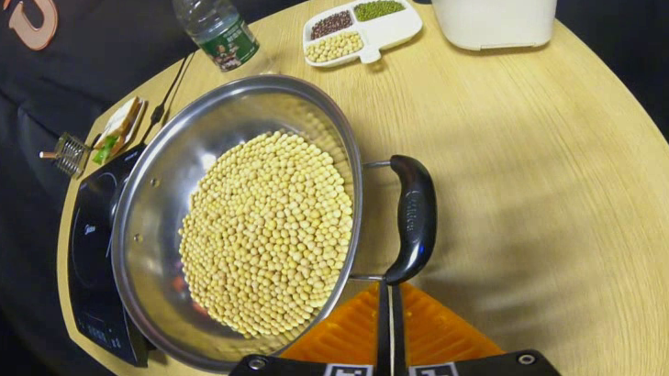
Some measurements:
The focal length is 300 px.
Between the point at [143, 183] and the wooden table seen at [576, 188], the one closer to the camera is the wooden table seen at [576, 188].
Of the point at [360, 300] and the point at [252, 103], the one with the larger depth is the point at [252, 103].
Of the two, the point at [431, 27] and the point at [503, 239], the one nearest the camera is the point at [503, 239].
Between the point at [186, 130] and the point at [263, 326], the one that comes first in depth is the point at [263, 326].
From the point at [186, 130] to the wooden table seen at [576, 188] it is 0.348m.
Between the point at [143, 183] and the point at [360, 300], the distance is 0.265m.
